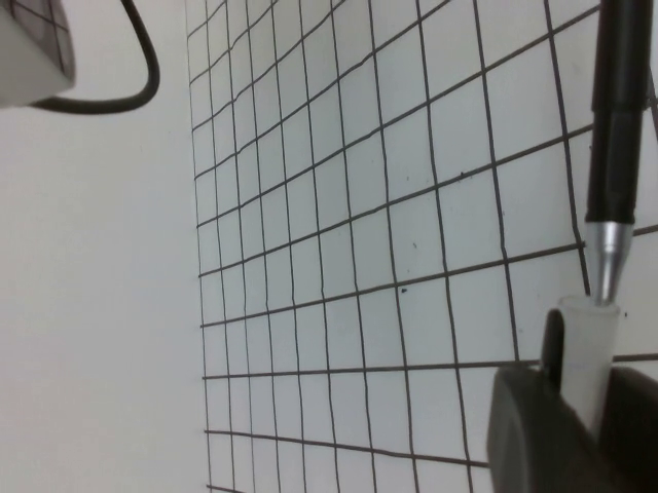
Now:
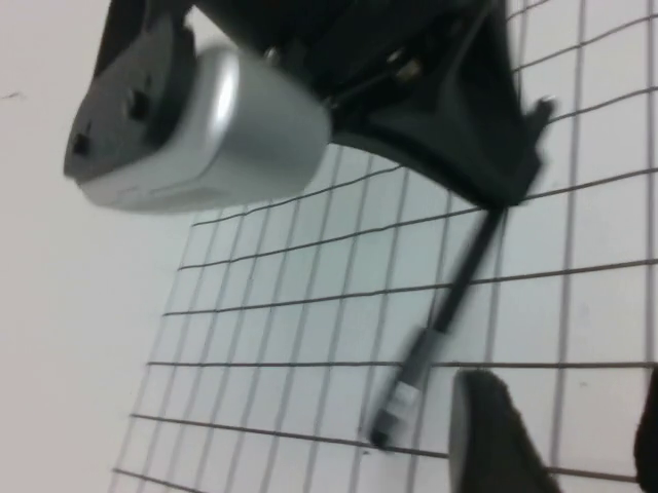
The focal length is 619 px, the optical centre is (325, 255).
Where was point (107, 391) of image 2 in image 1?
[179, 330]
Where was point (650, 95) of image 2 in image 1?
out of view
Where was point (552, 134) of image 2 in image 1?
out of view
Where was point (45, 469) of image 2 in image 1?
[152, 414]
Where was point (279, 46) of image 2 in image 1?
out of view
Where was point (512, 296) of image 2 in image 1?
[506, 102]
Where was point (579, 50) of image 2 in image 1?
out of view
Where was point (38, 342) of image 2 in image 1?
[98, 308]
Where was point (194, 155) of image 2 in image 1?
moved
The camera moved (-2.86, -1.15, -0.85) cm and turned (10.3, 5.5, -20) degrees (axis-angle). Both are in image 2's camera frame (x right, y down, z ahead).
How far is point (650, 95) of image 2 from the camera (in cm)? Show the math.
In image 1: out of view, so can't triangulate
Depth by eye ~ 31.4 cm
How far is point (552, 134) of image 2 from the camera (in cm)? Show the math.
In image 1: out of view, so can't triangulate
Depth by eye ~ 34.8 cm
